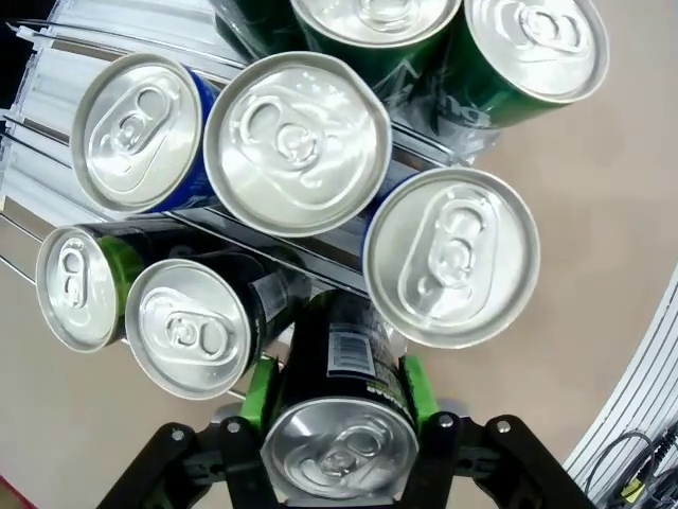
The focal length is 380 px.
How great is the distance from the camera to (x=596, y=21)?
8.9 centimetres

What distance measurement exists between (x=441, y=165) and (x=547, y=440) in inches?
9.86

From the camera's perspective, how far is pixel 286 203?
4.04 inches

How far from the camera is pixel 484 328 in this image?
0.106 m

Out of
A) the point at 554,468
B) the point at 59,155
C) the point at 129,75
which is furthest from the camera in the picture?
the point at 59,155

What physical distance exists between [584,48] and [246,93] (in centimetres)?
10.8

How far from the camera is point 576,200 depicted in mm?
237

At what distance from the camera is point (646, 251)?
0.791ft

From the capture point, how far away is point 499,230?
103 mm

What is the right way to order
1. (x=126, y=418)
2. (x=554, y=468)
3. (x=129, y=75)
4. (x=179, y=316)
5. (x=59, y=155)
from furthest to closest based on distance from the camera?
(x=126, y=418), (x=59, y=155), (x=179, y=316), (x=129, y=75), (x=554, y=468)

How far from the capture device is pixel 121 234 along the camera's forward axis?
13.6 centimetres

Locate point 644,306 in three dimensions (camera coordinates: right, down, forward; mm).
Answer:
(258, 43, 249)

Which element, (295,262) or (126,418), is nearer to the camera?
(295,262)

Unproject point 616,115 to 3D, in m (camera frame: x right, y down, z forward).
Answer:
(0.212, -0.109, 0.225)

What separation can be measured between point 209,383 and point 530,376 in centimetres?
24.0

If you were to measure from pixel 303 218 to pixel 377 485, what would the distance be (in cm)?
8.5

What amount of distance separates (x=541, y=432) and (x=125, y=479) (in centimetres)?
31.2

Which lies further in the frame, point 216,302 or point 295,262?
point 295,262

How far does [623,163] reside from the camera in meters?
0.231

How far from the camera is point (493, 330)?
105 millimetres

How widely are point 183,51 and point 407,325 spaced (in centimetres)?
23.7

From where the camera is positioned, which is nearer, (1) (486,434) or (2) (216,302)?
(1) (486,434)

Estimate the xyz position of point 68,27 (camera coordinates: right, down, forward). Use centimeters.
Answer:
(-23.0, -19.3, 21.7)
